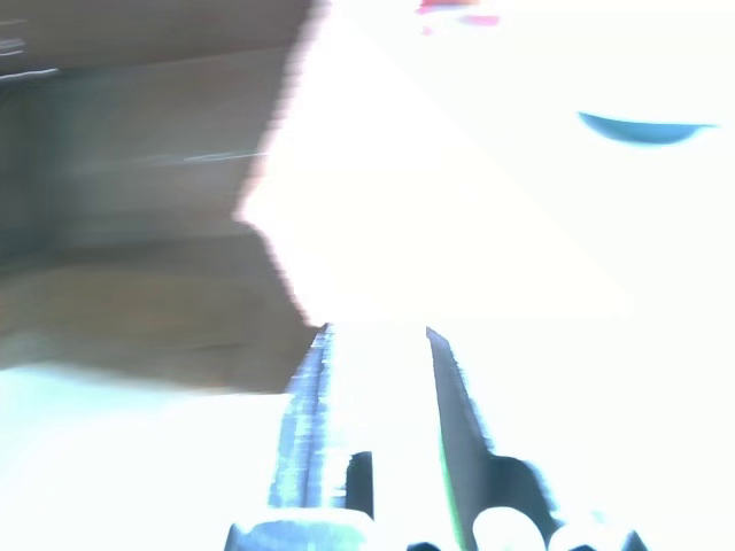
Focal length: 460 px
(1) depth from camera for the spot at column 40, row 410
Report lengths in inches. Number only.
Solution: 6
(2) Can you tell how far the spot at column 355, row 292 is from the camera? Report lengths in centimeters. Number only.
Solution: 12
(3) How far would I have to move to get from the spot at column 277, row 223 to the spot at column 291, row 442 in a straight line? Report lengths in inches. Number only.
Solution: 3
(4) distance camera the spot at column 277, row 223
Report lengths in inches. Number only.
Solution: 5
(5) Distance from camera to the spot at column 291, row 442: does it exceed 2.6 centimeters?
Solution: Yes.
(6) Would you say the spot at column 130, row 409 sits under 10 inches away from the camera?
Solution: Yes.
